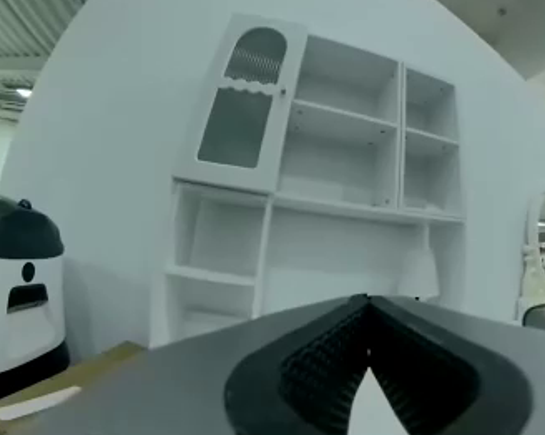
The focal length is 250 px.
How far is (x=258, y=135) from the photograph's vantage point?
2.433 ft

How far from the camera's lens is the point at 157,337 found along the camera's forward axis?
74.8cm

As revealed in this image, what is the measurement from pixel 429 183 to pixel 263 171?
713 mm

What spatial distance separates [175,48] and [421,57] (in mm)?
1314

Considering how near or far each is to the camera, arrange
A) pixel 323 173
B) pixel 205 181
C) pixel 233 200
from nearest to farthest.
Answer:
pixel 205 181, pixel 233 200, pixel 323 173

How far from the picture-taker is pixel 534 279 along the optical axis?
0.88m

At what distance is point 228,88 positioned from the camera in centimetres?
75.5

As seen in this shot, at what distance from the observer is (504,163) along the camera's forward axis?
97.1 cm

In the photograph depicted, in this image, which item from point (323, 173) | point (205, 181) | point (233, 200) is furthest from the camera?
point (323, 173)

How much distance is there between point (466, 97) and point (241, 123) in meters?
1.27

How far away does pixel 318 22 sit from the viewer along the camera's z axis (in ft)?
3.53

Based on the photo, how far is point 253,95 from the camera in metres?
0.76

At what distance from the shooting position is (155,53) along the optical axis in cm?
107.5

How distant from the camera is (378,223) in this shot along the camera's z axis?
0.96m

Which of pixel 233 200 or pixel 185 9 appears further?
pixel 185 9

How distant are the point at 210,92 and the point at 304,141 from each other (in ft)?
1.35

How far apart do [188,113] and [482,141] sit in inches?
58.61

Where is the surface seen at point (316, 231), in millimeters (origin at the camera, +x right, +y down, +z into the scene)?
(163, 56, 961)

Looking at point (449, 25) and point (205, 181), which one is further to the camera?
point (449, 25)

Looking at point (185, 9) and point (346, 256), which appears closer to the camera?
point (346, 256)

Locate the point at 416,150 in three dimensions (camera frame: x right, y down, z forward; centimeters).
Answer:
(56.5, -26.4, 86.2)

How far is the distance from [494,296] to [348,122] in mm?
1107

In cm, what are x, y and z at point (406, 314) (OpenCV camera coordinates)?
(4.8, 4.0, 8.7)
